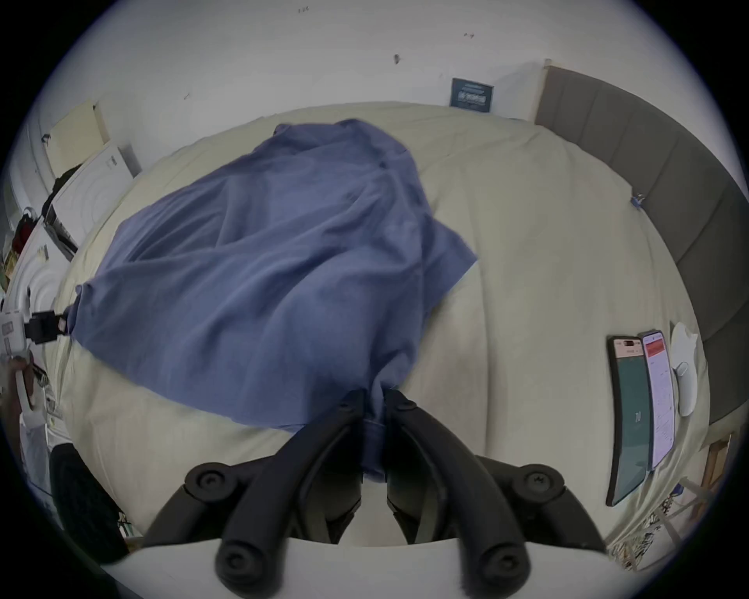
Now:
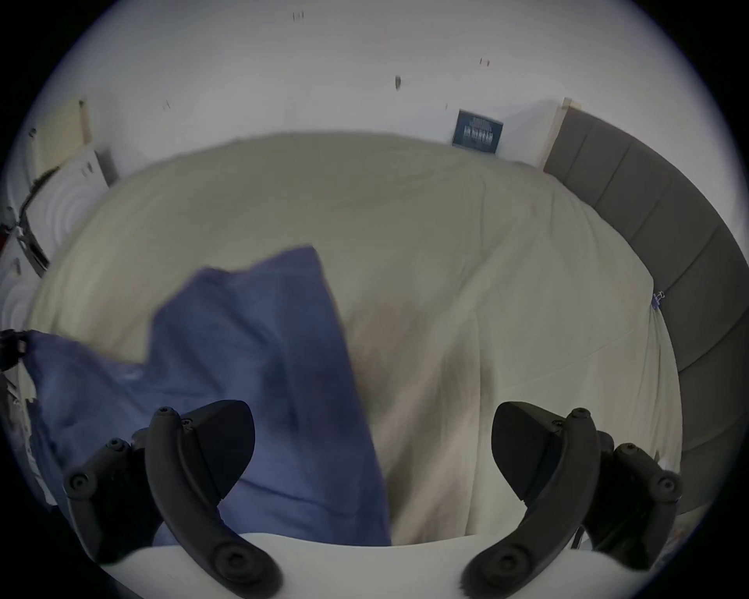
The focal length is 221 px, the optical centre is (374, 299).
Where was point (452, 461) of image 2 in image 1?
[452, 211]
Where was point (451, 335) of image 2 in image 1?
[442, 169]
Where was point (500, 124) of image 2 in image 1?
[490, 87]
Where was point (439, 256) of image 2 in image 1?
[433, 146]
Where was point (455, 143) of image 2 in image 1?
[453, 105]
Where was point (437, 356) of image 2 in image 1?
[434, 174]
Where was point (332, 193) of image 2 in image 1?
hidden
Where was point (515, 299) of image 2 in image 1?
[486, 163]
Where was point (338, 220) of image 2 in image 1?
hidden
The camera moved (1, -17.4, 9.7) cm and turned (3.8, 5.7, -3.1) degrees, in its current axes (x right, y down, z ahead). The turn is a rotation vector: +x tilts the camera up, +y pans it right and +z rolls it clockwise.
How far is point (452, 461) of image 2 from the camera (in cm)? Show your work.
Same point in image 1: (452, 211)
Lens distortion: too large to triangulate
Estimated depth ≈ 11.3 cm
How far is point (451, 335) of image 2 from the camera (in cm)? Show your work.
Same point in image 1: (442, 169)
Lens distortion: too large to triangulate
Estimated depth ≈ 16.5 cm
